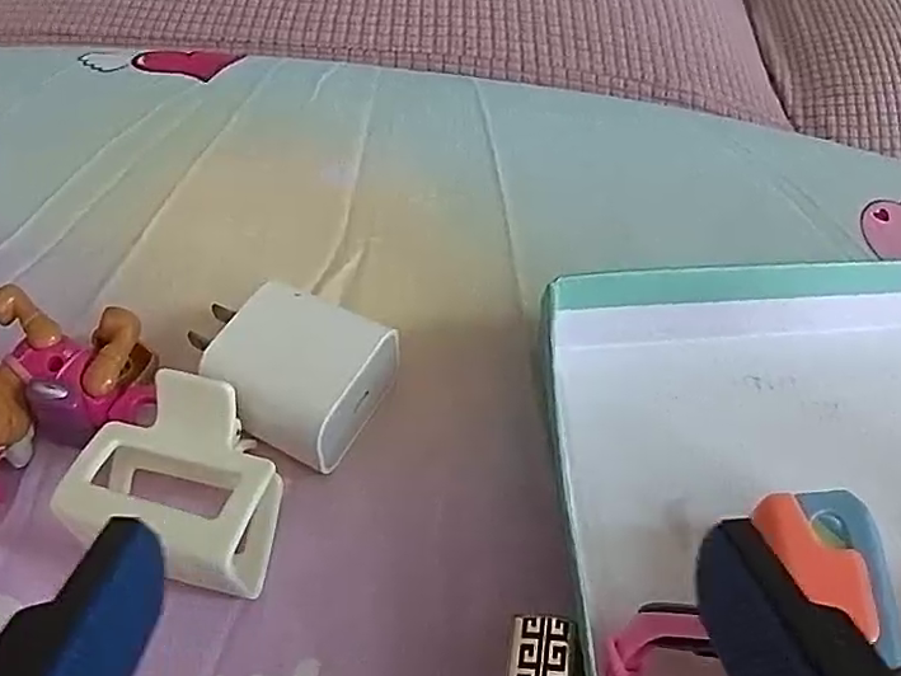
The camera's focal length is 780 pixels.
Which way sideways should the white charger move so that it sits halfway across the photo horizontally?

Right.

Considering the gripper fingers open to 3.1 cm, is the white charger narrow enough to fit between them?

No.

Which horizontal direction must the white plastic holder @ column 191, row 441 itself travel to be centred in the picture?

Right.

